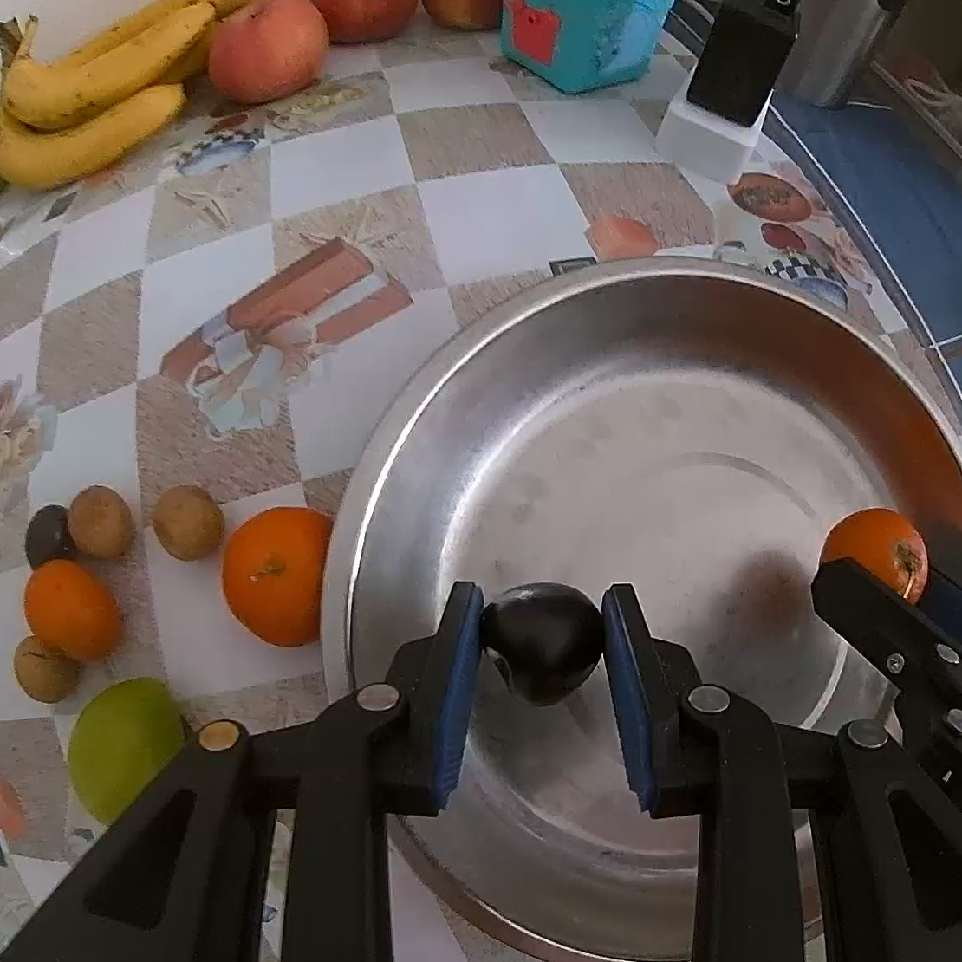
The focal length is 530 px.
**Question:** Counting sideways only, which of the green fruit at (x=125, y=744) or the dark round fruit at (x=542, y=652) sits farther from the left side of the frame?
**Answer:** the dark round fruit

**Question:** If the robot kept only the right half of the image, would the green fruit at (x=125, y=744) still be visible?
**Answer:** no

